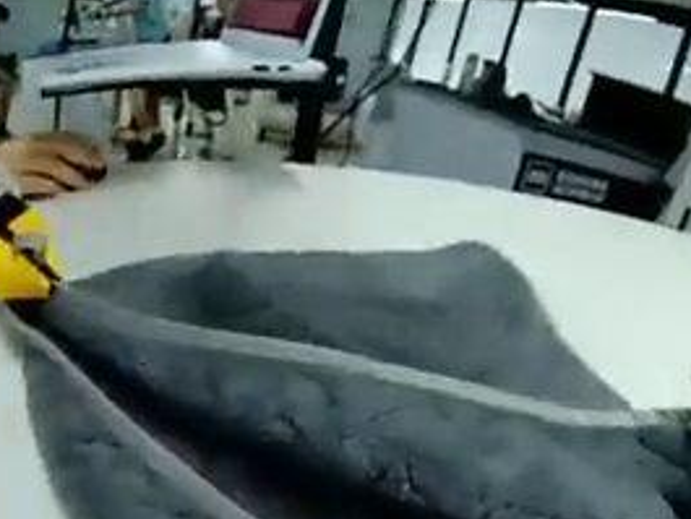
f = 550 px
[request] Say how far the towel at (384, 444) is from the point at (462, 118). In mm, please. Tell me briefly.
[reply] approx 2496 mm
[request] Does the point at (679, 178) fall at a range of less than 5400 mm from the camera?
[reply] yes
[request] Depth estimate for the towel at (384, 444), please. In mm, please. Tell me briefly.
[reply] About 185 mm.
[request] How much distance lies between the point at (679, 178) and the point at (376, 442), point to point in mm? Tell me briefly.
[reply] ~2534 mm
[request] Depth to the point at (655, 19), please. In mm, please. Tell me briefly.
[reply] About 3342 mm.
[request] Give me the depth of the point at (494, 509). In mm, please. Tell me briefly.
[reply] Around 165 mm.
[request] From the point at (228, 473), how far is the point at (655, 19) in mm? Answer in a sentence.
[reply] My estimate is 4328 mm.
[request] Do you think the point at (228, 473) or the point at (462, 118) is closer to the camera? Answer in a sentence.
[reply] The closer one is the point at (228, 473).
